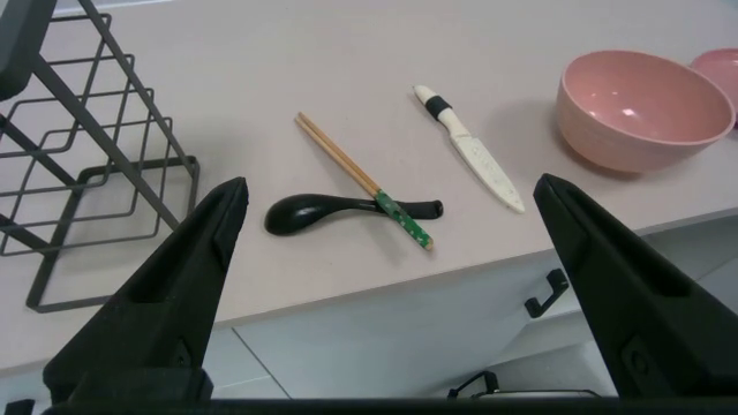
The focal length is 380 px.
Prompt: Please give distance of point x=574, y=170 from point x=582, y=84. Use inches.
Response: 4.0 inches

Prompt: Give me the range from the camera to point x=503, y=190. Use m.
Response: 0.370 meters

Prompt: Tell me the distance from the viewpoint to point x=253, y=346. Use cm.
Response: 38.9 centimeters

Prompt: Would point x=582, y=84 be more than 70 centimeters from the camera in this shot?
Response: no

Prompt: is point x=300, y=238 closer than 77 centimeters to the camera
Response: yes

